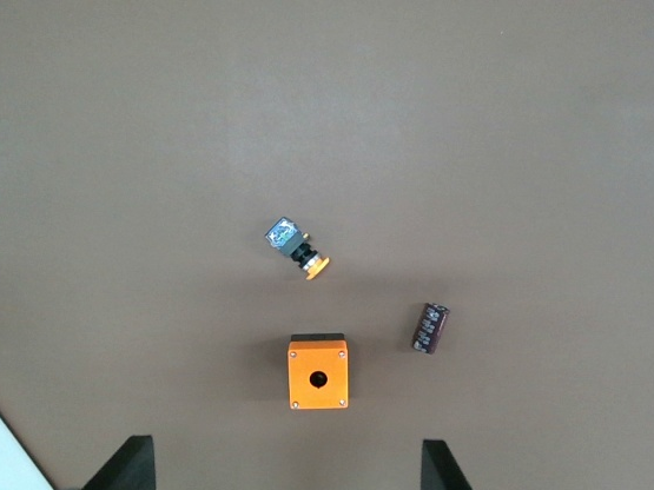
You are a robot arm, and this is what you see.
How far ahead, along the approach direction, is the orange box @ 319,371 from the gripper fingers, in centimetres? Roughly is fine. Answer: 39 cm
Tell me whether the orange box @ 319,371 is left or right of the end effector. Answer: right
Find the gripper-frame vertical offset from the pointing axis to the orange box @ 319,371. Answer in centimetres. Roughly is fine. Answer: 9 cm down
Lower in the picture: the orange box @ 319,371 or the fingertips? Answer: the fingertips
